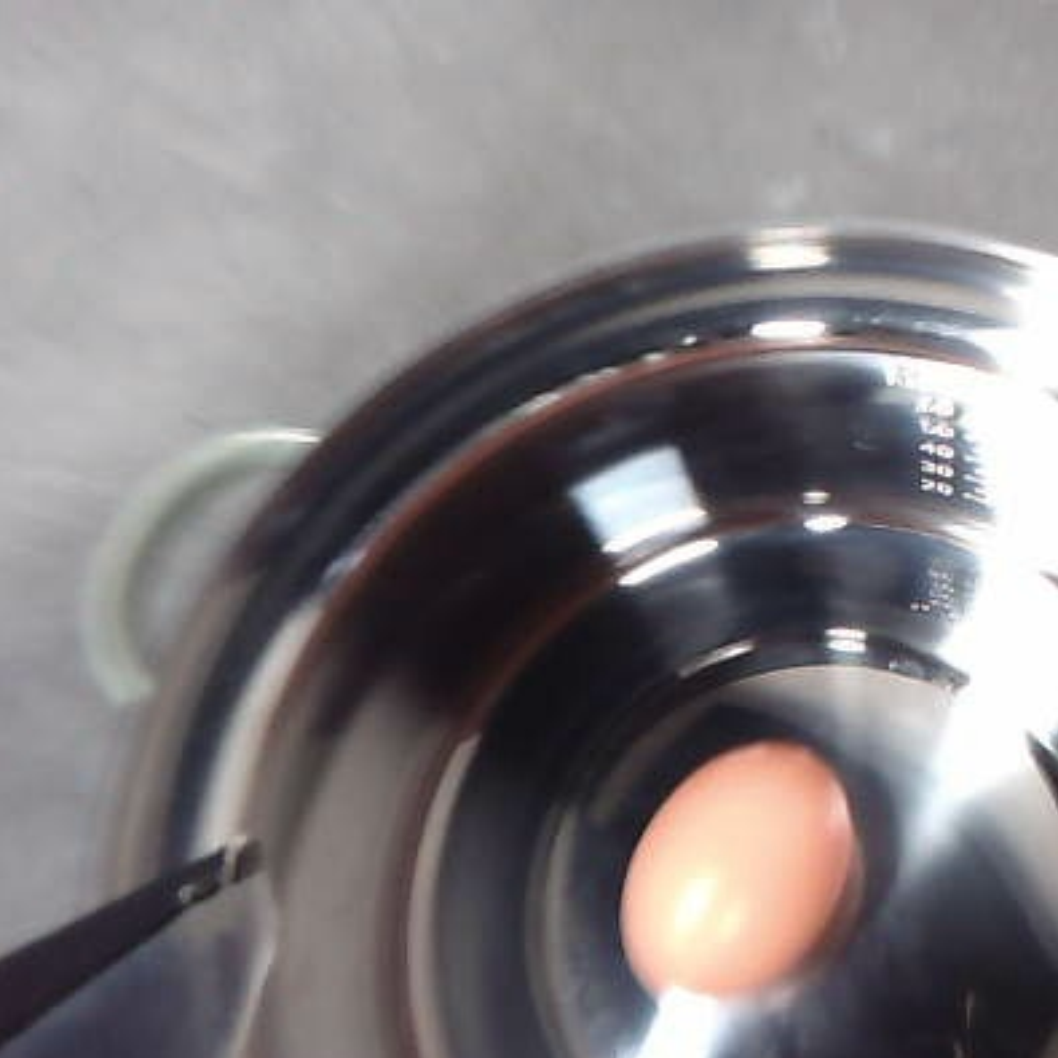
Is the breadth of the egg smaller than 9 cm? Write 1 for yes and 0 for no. 1
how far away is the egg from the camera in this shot 24.5 cm
